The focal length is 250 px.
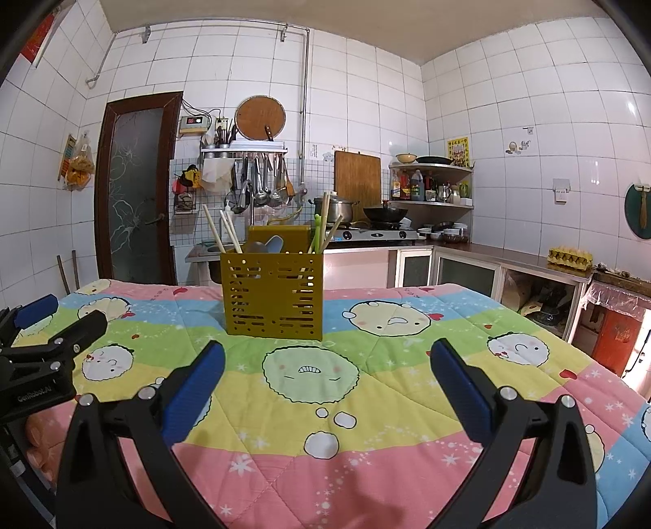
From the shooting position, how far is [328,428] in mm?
188

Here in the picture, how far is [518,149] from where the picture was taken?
1.322 m

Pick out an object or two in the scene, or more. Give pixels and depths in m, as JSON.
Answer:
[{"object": "spoon", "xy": [273, 245], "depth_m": 0.408}]

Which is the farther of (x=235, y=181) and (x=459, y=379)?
(x=235, y=181)

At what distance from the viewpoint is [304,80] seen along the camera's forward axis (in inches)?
61.99

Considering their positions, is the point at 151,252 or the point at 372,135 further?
the point at 372,135

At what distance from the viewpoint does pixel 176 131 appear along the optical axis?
51.26 inches

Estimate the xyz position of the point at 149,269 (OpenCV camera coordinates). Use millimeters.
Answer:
(-1244, 14, 1442)

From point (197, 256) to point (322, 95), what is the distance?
1563 millimetres

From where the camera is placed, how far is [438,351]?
99 millimetres

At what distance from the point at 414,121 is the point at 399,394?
8.373ft

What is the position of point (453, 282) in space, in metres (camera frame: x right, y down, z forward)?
(0.833, 0.099, 1.501)

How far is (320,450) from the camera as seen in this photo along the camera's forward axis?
0.163m

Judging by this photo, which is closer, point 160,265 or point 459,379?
point 459,379

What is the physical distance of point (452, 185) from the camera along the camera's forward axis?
6.134ft

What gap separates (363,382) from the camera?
0.256 meters

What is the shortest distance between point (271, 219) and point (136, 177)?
104.6cm

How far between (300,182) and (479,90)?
1.805 m
